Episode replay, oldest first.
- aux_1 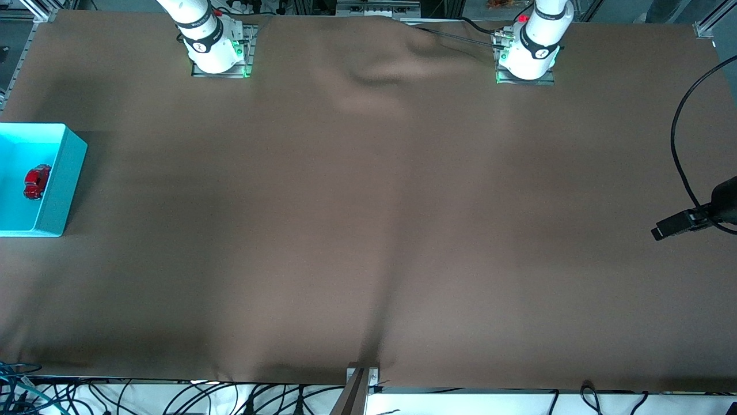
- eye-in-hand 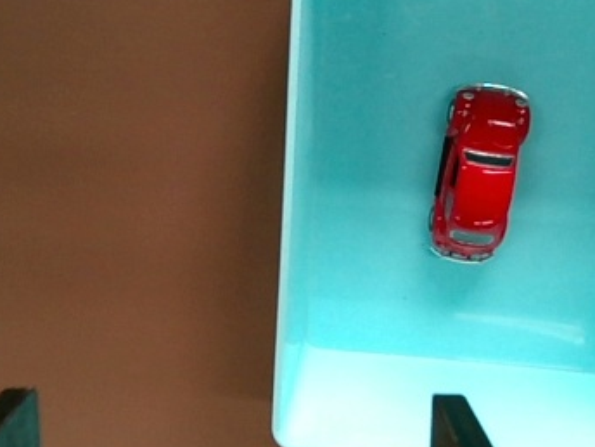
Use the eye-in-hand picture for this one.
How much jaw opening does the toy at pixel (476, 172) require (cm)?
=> That'd be about 4.2 cm.
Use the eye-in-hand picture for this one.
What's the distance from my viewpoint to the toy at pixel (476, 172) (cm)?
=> Close to 35.6 cm.
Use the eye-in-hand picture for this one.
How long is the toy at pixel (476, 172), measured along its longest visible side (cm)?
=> It comes to about 10.1 cm.
